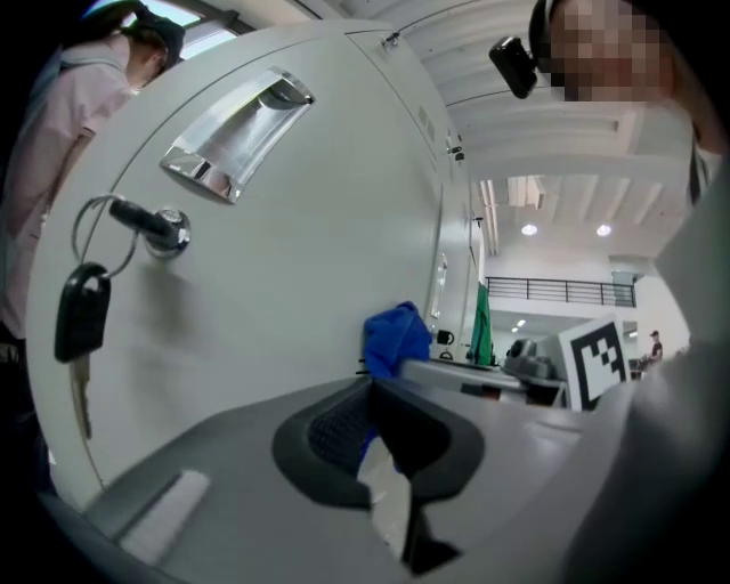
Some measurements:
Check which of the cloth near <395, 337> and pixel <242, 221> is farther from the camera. The cloth near <395, 337>
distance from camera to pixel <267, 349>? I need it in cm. Roughly 8.3cm
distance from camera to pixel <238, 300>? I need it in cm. Roughly 7.2cm
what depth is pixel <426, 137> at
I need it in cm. Roughly 23.5cm
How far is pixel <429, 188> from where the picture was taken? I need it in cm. Roughly 23.6cm
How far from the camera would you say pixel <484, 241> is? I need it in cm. Roughly 527.7cm
